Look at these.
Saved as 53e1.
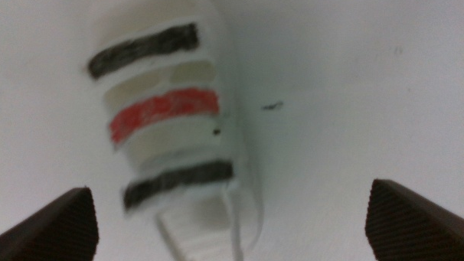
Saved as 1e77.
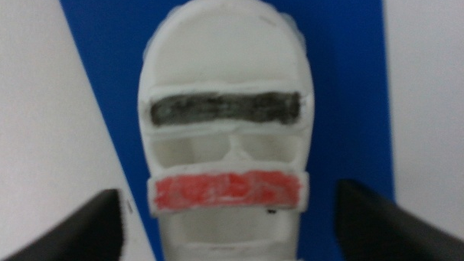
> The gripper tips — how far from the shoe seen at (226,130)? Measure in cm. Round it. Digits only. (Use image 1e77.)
4
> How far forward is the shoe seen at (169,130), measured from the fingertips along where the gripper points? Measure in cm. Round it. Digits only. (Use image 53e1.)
3
